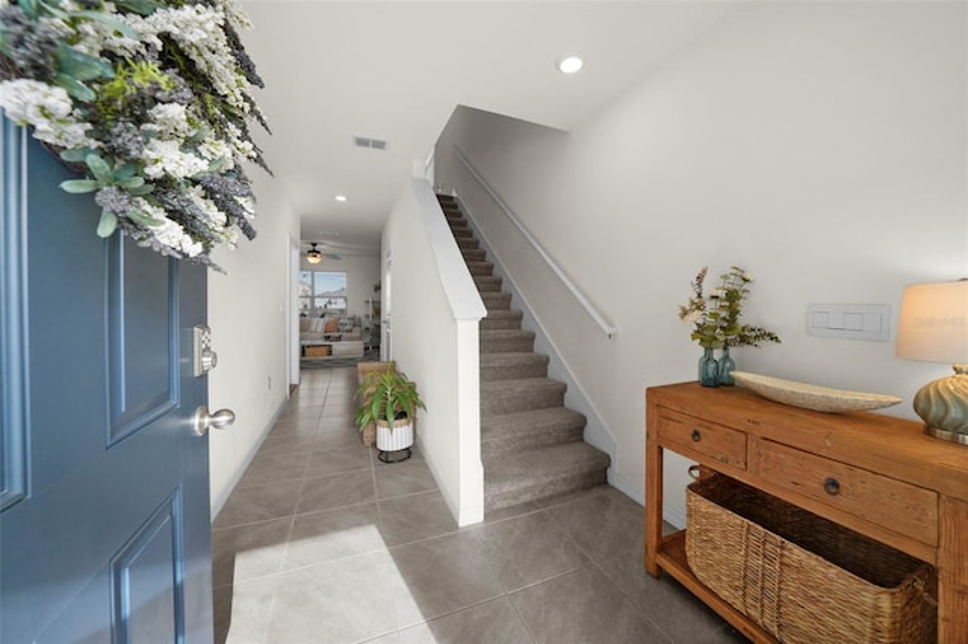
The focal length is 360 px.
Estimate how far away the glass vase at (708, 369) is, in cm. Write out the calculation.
Opposite edges: (708, 347), (708, 387)
True size ≈ 17.3 cm
Apparent size = 387 − 347 = 40 px
Distance from the camera = focal length × true size / apparent size = 360 × 17.3 / 40 = 155.7 cm
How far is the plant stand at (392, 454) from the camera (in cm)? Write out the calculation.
Opposite edges: (377, 457), (412, 454)
True size ≈ 27.3 cm
Apparent size = √((412 − 377)² + (457 − 454)²) = 35 px
Distance from the camera = focal length × true size / apparent size = 360 × 27.3 / 35 = 280.8 cm
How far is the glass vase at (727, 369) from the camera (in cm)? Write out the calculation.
Opposite edges: (727, 347), (726, 386)
True size ≈ 16.6 cm
Apparent size = √((727 − 726)² + (386 − 347)²) = 39 px
Distance from the camera = focal length × true size / apparent size = 360 × 16.6 / 39 = 153.2 cm
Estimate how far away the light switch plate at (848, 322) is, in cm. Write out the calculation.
Opposite edges: (807, 322), (890, 322)
True size ≈ 29.5 cm
Apparent size = 890 − 807 = 83 px
Distance from the camera = focal length × true size / apparent size = 360 × 29.5 / 83 = 128.0 cm
